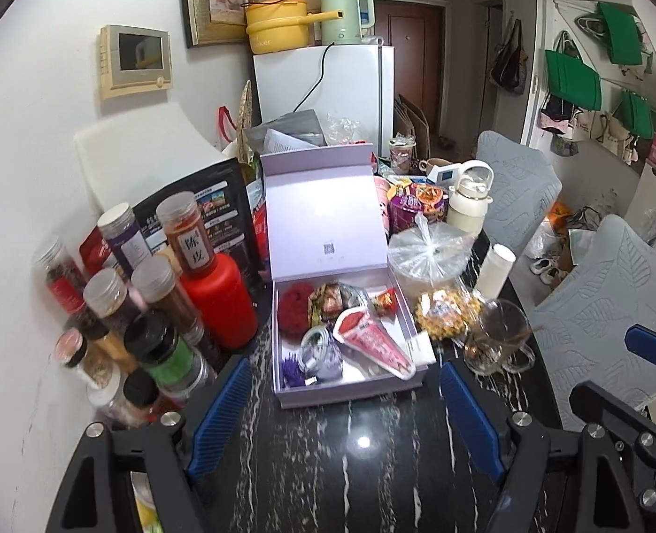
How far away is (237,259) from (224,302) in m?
0.12

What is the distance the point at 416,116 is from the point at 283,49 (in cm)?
65.9

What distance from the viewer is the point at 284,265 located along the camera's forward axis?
53.2 centimetres

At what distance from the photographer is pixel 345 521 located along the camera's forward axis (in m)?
0.27

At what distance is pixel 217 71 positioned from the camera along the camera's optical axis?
0.73 meters

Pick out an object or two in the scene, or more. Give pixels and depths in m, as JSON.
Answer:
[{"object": "crowded jars", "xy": [157, 293], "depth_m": 0.313}, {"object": "table", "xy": [345, 481], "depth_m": 0.313}, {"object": "box", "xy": [293, 398], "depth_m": 0.386}]

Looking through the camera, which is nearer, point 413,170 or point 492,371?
point 492,371

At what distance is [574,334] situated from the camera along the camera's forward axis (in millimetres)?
494

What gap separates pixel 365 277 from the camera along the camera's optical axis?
0.55m

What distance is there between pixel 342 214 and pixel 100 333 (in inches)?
18.71

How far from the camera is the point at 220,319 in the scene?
428mm

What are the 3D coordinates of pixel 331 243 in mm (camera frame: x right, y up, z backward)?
(6, 43, -541)

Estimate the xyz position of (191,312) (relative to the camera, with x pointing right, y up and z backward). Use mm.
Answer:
(-194, -63, -373)

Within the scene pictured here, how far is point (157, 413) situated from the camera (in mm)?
326

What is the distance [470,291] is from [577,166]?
2.06m

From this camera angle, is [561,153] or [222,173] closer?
[222,173]

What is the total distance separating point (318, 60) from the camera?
83.7cm

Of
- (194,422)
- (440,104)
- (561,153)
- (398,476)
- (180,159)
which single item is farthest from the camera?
(440,104)
